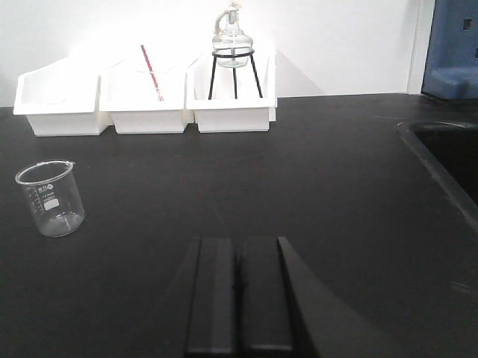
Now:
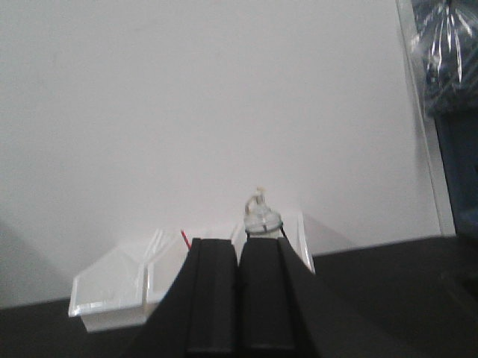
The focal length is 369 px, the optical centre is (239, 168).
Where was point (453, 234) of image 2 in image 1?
[418, 91]
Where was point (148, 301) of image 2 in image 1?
[101, 110]
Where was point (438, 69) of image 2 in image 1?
out of view
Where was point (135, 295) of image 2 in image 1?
[87, 103]
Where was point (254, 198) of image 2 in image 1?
[227, 14]
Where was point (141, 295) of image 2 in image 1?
[94, 103]
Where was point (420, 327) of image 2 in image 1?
[368, 158]
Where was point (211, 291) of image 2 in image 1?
on the gripper
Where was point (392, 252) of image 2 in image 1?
[355, 100]
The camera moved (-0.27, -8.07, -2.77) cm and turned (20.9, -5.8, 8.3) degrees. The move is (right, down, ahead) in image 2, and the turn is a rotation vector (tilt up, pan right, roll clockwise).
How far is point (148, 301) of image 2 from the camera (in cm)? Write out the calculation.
In image 1: (101, 110)
Lens distortion: small
Corrected for the turn = (101, 110) rotated by (-20.9, 5.8, -8.3) degrees = (143, 263)
Parallax in y = 263 - 301 = -38 px
Pixels from centre = 263 - 168 = 95 px
Depth = (focal length × move down - pixels from centre × move ahead) / parallax = (369 × (-8.07) - 95 × (-2.77)) / (-38) = (-2977.83 - (-263.15)) / (-38) = -2714.68 / (-38) = 71.4 cm
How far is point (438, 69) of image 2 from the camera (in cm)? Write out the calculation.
In image 1: out of view, so can't triangulate
Estimated depth ≈ 72.7 cm
